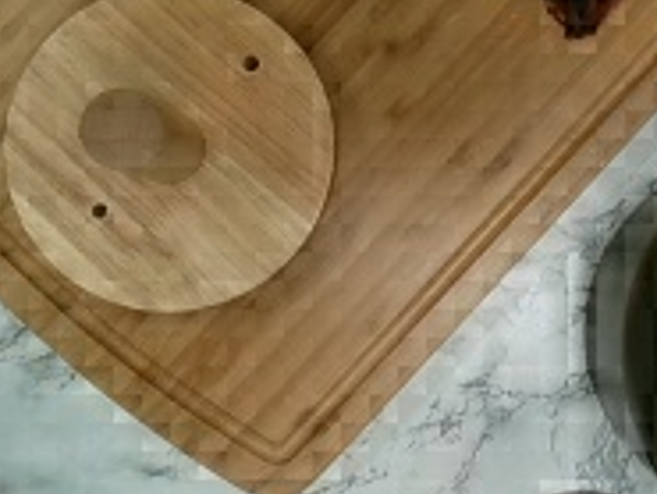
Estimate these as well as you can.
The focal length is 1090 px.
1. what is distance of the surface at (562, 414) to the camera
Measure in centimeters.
about 50.8 cm
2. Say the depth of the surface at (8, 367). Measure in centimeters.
about 53.9 cm
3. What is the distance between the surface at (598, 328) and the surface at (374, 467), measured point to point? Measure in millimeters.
about 124 mm
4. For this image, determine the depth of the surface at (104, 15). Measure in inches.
about 19.3 in
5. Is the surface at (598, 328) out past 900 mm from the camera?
no
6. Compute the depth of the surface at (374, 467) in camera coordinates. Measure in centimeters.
about 51.9 cm
